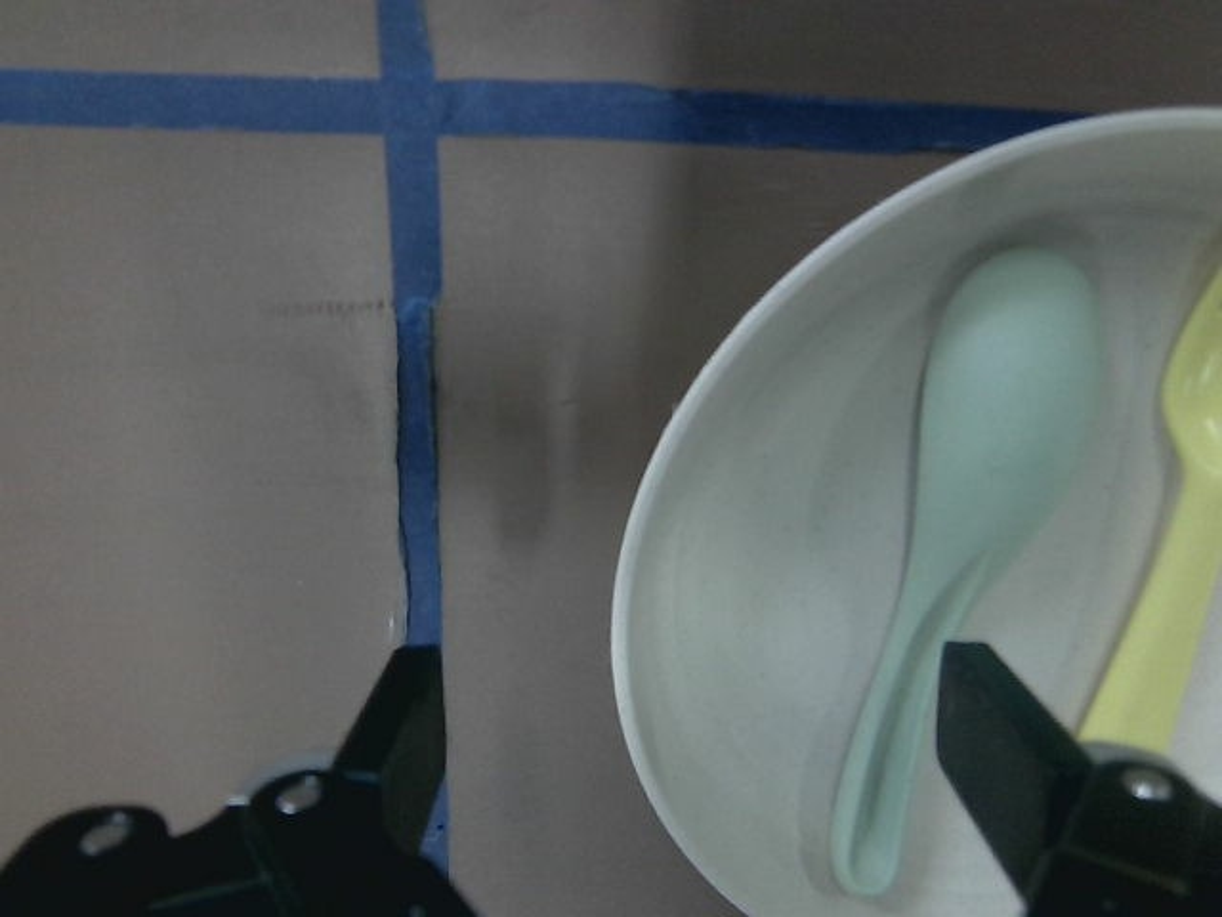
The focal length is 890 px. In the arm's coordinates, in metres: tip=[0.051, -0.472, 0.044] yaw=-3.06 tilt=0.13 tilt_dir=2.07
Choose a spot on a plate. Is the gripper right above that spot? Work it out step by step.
Plate: pixel (760, 554)
Where the gripper would land: (670, 560)
Error right in the image ≈ 0.021 m
Error up in the image ≈ 0.000 m
Image right, in the arm's axes = (cos(yaw), sin(yaw)) = (cos(-3.06), sin(-3.06)) = (-0.997, -0.082)
Image up, in the arm's axes = (-sin(yaw), cos(yaw)) = (0.082, -0.997)
Move = error right × image right + error up × image up = 0.021 × (-0.997, -0.082) + 0.000 × (0.082, -0.997) = (-0.021, -0.002) m
Target = tip + move = (0.051, -0.472) + (-0.021, -0.002) = (0.030, -0.474) m
Distance to move = √((-0.021)² + (-0.002)²) = 0.021 m
Lined up (within 0.02 m)? 0.021 ≥ 0.02, so no
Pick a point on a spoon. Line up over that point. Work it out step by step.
Spoon: pixel (1012, 371)
Where the gripper would land: (670, 560)
Error right in the image ≈ 0.067 m
Error up in the image ≈ 0.046 m
Image right, in the arm's axes = (cos(yaw), sin(yaw)) = (cos(-3.06), sin(-3.06)) = (-0.997, -0.082)
Image up, in the arm's axes = (-sin(yaw), cos(yaw)) = (0.082, -0.997)
Move = error right × image right + error up × image up = 0.067 × (-0.997, -0.082) + 0.046 × (0.082, -0.997) = (-0.063, -0.051) m
Target = tip + move = (0.051, -0.472) + (-0.063, -0.051) = (-0.012, -0.523) m
Distance to move = √((-0.063)² + (-0.051)²) = 0.081 m
Already lined up (within 0.02 m)? 0.081 ≥ 0.02, so no
